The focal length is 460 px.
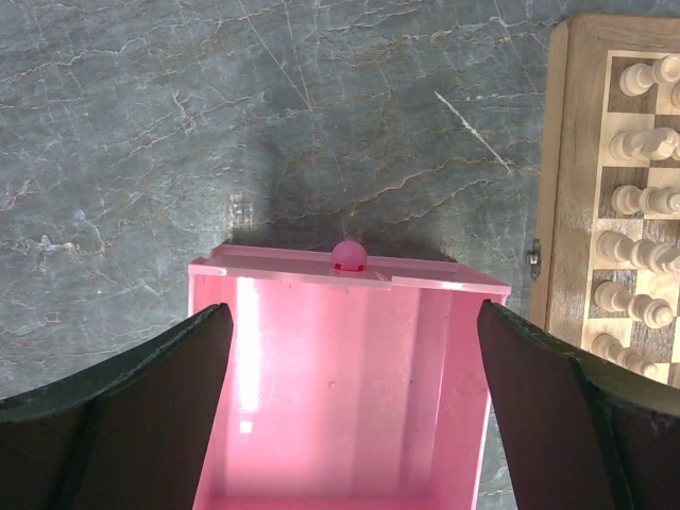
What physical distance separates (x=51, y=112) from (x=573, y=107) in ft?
0.960

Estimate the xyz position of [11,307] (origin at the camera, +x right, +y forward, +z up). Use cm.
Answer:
(-19.1, 27.3, -3.1)

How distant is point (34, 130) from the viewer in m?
0.260

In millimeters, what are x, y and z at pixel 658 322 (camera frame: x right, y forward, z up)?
(198, 275, -42)

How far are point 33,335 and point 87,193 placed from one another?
9.1cm

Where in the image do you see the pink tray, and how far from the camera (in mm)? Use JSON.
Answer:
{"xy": [349, 383], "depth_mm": 290}

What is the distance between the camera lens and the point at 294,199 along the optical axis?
0.275 m

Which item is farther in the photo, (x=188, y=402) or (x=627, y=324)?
(x=627, y=324)

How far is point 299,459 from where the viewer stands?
0.969 feet

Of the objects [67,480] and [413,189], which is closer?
[67,480]

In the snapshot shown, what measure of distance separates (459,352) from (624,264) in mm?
115

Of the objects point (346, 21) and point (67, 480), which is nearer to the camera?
point (67, 480)

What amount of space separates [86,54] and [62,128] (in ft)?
0.139

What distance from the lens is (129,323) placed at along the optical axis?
280mm

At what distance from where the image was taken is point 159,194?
270 millimetres

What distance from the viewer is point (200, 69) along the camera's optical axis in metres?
0.261

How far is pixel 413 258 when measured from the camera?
0.286m

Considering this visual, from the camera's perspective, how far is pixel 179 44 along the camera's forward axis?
0.847 ft
